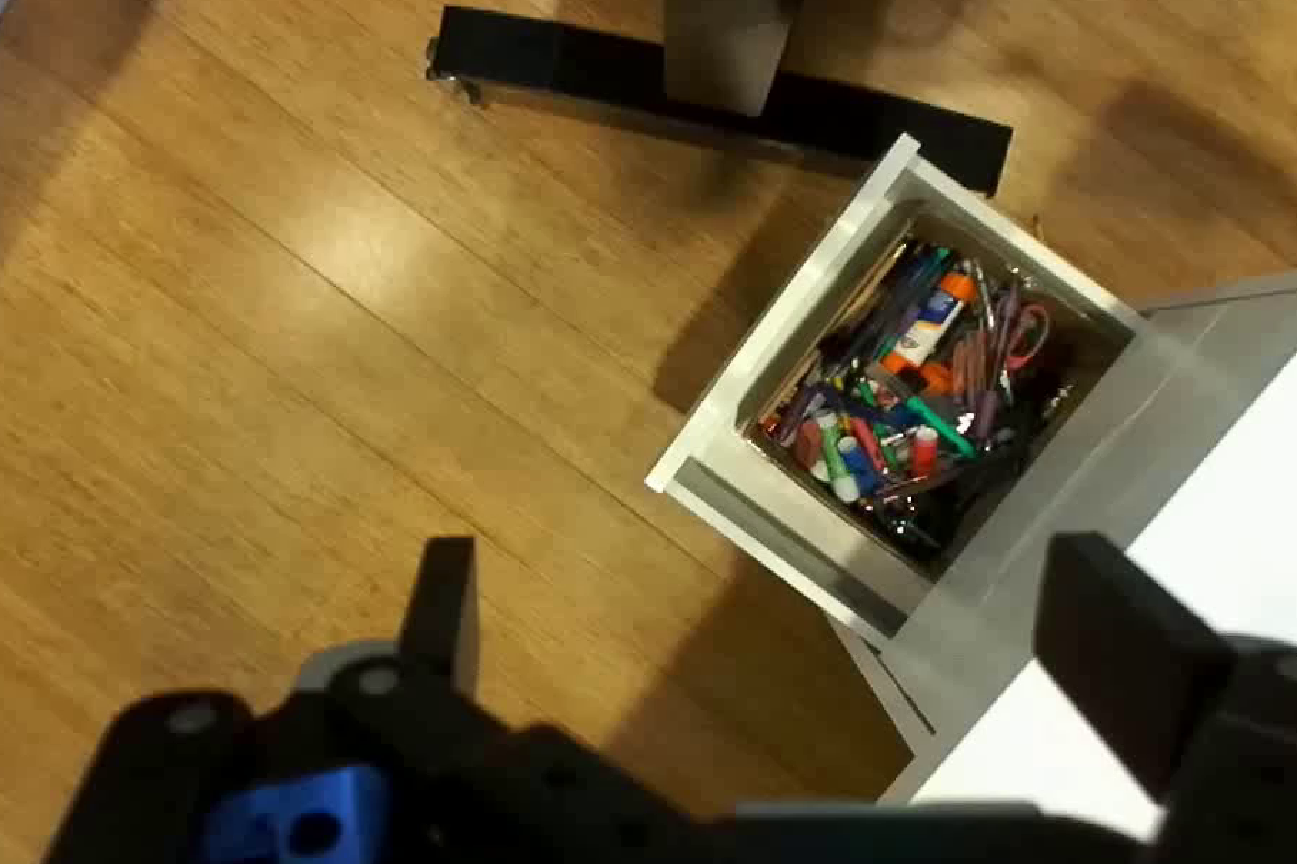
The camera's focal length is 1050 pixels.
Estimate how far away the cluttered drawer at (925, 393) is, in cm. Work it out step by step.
True span ≈ 31.6 cm
Endpoints: (786, 580), (1039, 243)
Span in the image = √((1039 - 786)² + (580 - 243)²) = 421 px
Depth = focal length × true span / span in the image = 1050 × 31.6 / 421 = 78.8 cm
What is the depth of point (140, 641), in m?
1.326
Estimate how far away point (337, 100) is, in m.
1.250
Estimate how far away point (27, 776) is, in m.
1.359
